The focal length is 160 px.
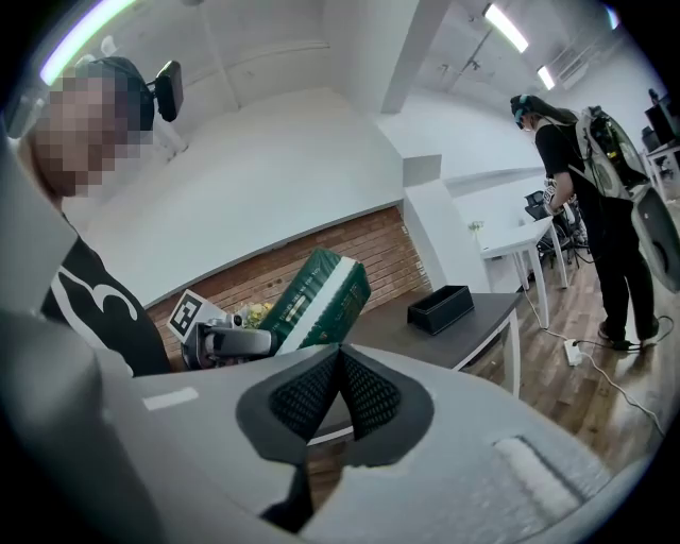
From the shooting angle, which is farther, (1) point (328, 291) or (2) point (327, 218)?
(2) point (327, 218)

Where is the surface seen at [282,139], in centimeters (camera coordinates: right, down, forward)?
(-46.1, -101.2, 101.3)

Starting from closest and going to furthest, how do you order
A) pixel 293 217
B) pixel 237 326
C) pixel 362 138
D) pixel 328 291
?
1. pixel 328 291
2. pixel 237 326
3. pixel 293 217
4. pixel 362 138

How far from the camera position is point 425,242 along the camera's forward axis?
3.479 feet

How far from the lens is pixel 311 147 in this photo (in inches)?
40.62

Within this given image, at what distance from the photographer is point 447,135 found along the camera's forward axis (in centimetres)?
125.1

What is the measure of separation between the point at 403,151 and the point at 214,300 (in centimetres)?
169.2

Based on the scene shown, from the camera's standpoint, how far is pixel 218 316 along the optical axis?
0.181 m

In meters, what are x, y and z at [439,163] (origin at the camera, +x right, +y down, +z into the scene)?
(0.754, -0.815, 0.988)

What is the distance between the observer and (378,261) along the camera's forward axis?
3.762 feet

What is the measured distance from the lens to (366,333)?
0.730 meters

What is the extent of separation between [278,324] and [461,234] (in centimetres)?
136.4

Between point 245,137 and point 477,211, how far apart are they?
227.9 centimetres

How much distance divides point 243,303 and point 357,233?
3.145 ft

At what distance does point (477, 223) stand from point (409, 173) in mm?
795

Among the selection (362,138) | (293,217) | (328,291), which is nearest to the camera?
(328,291)

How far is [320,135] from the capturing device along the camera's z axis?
1050 millimetres

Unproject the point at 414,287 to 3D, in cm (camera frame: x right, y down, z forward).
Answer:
(56.1, 14.0, 115.4)

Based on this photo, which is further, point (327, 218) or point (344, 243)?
point (344, 243)

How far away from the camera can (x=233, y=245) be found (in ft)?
3.008

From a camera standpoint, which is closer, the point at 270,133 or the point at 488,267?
the point at 270,133

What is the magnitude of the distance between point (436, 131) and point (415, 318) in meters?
1.920

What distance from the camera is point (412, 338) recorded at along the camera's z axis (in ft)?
1.632
